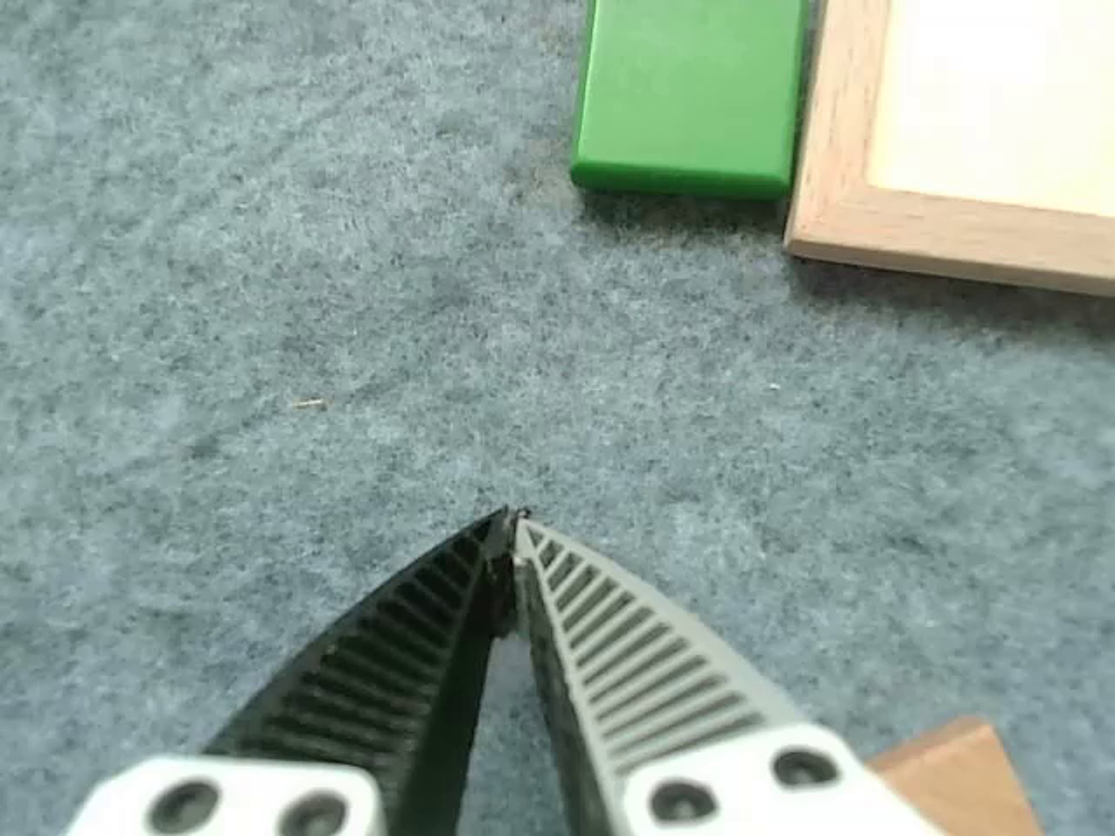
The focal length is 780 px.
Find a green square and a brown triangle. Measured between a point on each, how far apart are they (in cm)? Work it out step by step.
Green square: pixel (692, 91), depth ≈ 12.5 cm
Brown triangle: pixel (950, 774), depth ≈ 11.3 cm
Difference in the image plane ≈ 10.9 cm
Depth difference = 12.5 − 11.3 = 1.2 cm
Total distance = √(difference in the image plane² + depth difference²) = √(10.9² + 1.2²) = 11.0 cm
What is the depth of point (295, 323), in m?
0.139
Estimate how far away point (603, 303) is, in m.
0.134
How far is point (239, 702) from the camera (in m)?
0.137
